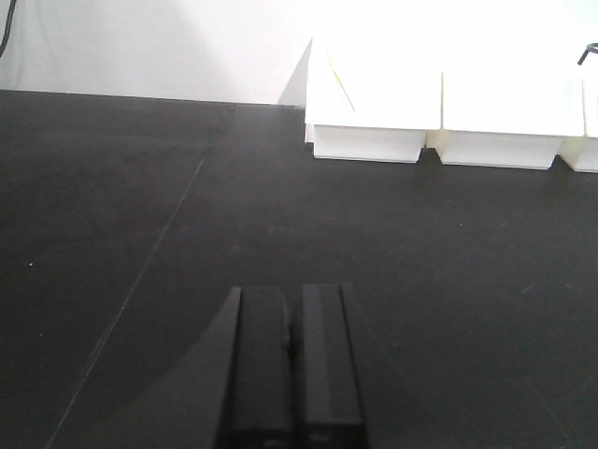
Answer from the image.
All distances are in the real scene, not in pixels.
- How far are point column 243, row 71 and point column 525, row 342 from each other?
- 0.570 m
- Which one is closer to the lens, point column 332, row 198 or point column 181, row 241, in this image?
- point column 181, row 241
- Point column 256, row 367 and point column 399, row 32: distance?
- 0.693 m
- From point column 181, row 241, how far is point column 332, row 198?
- 0.164 m
- What's the depth to point column 243, row 71?
- 0.739 m
- From where this photo was taken, how far away is point column 525, row 342?
- 0.322 m
- Is it point column 442, row 412 or point column 399, row 32 that's farther from the camera?
- point column 399, row 32
- Give the depth of point column 256, row 367 relative to the camera.
- 0.085 m
